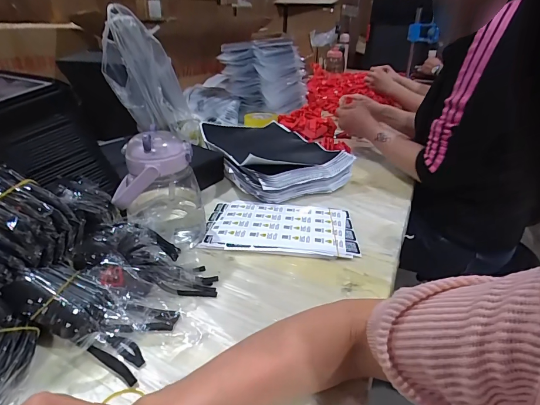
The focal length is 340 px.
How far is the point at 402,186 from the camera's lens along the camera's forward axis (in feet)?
2.412

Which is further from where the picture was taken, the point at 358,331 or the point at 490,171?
the point at 490,171

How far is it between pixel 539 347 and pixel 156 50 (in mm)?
832

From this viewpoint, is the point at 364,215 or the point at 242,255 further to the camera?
the point at 364,215

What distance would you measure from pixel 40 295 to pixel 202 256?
0.211 m

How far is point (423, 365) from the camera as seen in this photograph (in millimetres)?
249

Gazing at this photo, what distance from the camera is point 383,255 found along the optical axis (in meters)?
0.525

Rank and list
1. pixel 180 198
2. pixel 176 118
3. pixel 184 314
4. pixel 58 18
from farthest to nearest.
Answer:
1. pixel 58 18
2. pixel 176 118
3. pixel 180 198
4. pixel 184 314

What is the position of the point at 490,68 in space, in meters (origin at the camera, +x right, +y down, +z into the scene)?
(0.377, -0.228, 0.574)

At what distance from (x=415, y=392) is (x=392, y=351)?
0.034m

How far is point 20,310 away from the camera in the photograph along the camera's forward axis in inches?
13.92

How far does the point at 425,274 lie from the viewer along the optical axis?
93.2 centimetres

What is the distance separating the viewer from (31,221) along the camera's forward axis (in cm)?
34.4

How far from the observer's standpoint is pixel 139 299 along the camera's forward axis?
414mm

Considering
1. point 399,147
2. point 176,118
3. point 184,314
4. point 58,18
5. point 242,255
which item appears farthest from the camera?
point 58,18

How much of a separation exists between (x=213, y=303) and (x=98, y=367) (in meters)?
0.140

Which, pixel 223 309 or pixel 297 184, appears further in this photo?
pixel 297 184

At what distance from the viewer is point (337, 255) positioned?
1.681ft

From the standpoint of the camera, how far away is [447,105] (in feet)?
1.986

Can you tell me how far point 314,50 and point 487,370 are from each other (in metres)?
1.790

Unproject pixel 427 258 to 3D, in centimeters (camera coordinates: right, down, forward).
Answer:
(38.4, 13.7, 81.9)

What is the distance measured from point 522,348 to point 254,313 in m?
0.280

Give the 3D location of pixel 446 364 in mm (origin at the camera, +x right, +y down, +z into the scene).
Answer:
(125, 115, 237)
